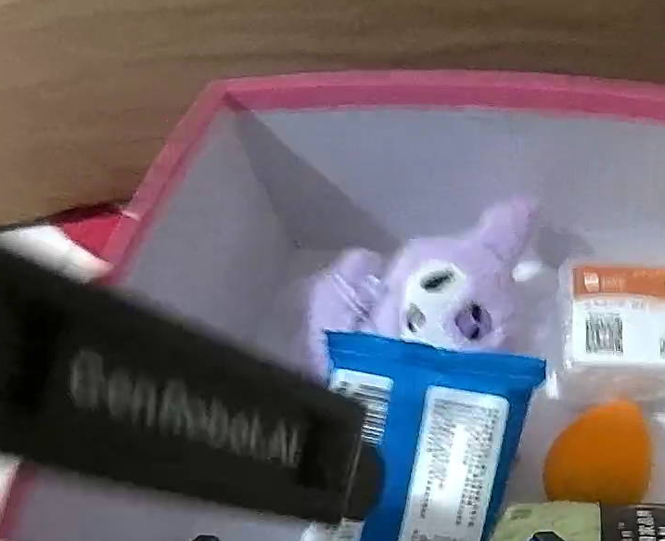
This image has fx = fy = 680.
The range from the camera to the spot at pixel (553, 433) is 26 centimetres.
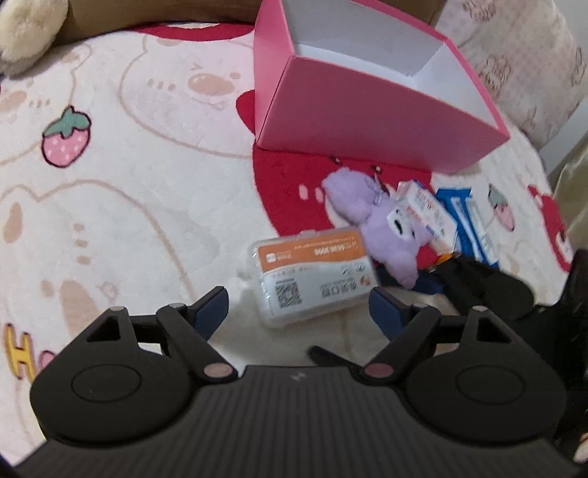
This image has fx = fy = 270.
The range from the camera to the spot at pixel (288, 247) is 19 centimetres.
